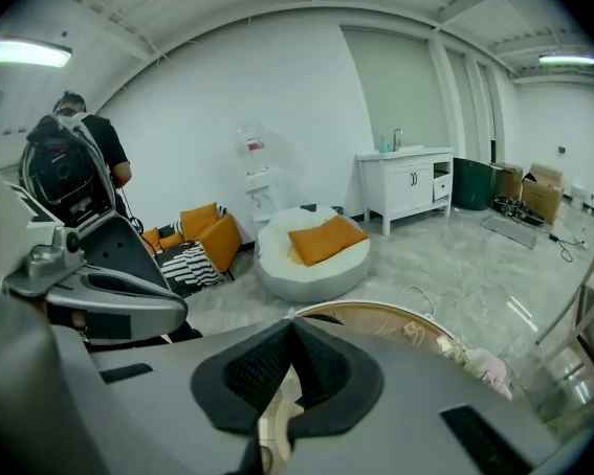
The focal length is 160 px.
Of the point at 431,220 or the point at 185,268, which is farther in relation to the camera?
the point at 431,220

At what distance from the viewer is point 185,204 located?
1.560 m

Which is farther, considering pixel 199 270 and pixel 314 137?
pixel 314 137

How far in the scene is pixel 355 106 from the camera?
124.9 centimetres

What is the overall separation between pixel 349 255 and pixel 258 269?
23.97 inches

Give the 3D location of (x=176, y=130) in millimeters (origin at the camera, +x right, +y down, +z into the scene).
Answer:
(-1257, -1131, 1214)

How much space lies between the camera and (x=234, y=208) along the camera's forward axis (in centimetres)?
162.9

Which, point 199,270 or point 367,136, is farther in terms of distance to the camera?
point 367,136

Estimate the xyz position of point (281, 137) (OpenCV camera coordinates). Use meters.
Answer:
(-0.149, -0.962, 1.362)

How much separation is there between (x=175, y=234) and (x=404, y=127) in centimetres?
295.9

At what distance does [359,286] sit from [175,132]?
2225 mm

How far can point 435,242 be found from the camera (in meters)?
1.089

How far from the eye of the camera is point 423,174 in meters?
1.152

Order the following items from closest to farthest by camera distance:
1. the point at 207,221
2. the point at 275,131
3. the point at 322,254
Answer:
the point at 322,254
the point at 275,131
the point at 207,221

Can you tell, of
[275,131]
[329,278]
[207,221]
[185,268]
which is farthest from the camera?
[207,221]

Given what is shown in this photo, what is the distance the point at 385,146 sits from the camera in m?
1.372

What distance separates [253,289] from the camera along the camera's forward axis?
1204 millimetres

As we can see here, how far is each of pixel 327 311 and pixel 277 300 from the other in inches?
27.54

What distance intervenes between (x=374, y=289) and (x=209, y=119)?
6.707 feet

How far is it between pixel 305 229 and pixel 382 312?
95.3 centimetres

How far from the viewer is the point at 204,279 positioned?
1270 mm

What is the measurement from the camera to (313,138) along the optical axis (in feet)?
4.533

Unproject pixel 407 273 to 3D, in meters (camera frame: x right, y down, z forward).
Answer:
(0.751, 0.245, 0.934)
